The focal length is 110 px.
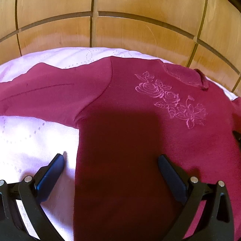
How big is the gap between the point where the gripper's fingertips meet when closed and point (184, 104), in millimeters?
136

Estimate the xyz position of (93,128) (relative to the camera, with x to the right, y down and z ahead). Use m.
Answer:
(-0.027, 0.007, 0.111)

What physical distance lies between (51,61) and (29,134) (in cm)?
21.9

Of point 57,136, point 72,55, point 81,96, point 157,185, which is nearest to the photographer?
point 157,185

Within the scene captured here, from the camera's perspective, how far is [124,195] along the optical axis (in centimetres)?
7.8

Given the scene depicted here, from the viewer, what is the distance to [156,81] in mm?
190

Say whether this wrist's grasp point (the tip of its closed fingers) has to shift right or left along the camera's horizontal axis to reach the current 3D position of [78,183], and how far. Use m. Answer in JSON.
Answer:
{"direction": "left", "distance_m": 0.023}

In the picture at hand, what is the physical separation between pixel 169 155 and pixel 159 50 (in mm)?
404

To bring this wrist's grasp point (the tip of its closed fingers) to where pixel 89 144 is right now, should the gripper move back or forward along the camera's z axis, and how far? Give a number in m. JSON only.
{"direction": "back", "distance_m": 0.029}

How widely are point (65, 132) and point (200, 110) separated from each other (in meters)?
0.206

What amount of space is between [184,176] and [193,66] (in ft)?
1.613

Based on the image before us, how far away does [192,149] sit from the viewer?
0.367 feet

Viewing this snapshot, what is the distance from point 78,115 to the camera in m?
0.118

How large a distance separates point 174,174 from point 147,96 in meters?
0.111

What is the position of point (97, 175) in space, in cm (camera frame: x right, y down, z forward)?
(-1.9, 4.5, 8.5)

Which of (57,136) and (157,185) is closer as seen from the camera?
(157,185)

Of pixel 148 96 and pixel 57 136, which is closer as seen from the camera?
pixel 57 136

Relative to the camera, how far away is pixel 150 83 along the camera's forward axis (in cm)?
18.2

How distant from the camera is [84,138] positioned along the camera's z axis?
0.340 ft

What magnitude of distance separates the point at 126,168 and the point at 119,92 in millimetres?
96

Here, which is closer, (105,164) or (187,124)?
(105,164)

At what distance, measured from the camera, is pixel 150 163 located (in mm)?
98

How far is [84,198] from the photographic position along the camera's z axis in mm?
72

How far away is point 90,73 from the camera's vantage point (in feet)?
0.545

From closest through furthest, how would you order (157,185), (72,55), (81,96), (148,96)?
(157,185), (81,96), (148,96), (72,55)

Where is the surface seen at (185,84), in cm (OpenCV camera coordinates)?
(14.1, -7.7, 20.7)

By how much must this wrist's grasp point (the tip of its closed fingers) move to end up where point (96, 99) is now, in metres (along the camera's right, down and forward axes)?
(-0.017, -0.064, 0.005)
